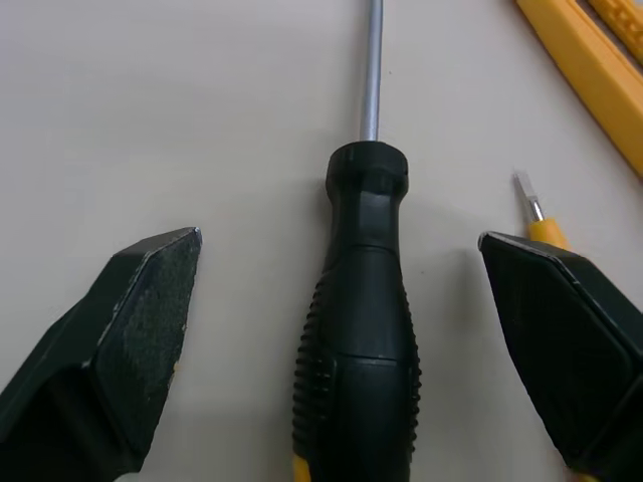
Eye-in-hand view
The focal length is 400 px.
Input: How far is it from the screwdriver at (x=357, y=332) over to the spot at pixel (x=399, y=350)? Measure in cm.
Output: 0.8 cm
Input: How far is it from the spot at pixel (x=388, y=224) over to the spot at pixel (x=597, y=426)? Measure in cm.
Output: 5.1 cm
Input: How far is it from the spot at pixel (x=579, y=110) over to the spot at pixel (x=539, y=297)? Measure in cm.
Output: 8.9 cm
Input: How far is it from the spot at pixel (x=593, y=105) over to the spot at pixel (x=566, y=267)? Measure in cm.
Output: 9.2 cm
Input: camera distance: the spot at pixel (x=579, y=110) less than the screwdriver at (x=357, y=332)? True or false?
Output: false
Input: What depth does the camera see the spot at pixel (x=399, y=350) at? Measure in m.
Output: 0.071 m
